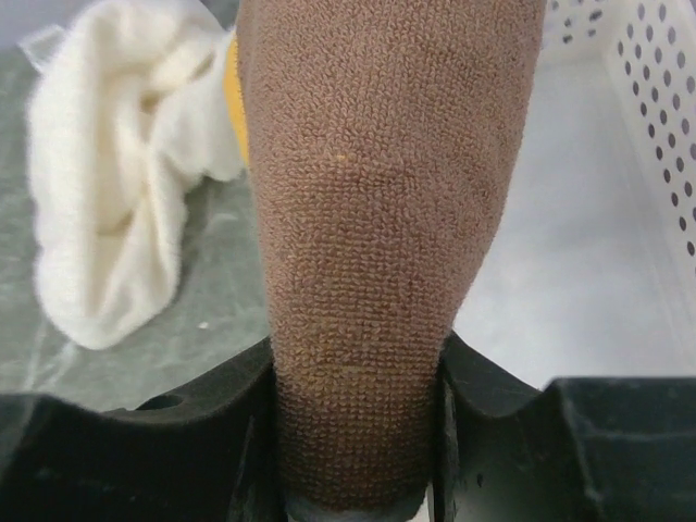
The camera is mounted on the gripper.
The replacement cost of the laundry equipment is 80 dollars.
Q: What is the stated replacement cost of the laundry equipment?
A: 80 dollars.
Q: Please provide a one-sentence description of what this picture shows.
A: A black gripper holds a brown piece of terry cloth, with a white cloth to the left and a white container with small holes to the right.
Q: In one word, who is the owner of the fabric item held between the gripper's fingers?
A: Unknown
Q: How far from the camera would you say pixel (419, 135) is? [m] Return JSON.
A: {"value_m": 0.092}
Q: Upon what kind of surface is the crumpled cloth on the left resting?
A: A grey-green, marbled surface.
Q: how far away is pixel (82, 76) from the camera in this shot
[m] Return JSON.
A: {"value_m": 0.291}
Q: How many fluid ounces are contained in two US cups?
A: 16 fluid ounces.
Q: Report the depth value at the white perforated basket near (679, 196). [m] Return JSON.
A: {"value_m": 0.248}
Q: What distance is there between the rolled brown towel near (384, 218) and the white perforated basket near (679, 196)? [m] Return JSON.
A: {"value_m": 0.240}
